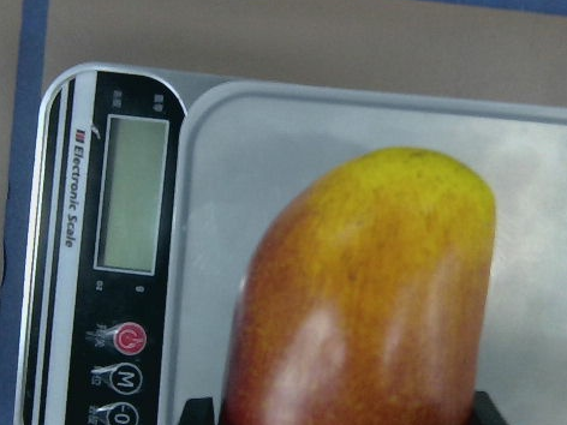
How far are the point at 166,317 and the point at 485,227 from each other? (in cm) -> 10.6 centimetres
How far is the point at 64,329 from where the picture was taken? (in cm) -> 19.8 centimetres
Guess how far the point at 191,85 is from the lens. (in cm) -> 19.5 centimetres
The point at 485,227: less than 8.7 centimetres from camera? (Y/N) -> N
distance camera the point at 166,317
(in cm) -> 18.6 centimetres
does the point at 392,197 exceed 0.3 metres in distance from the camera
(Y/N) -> N
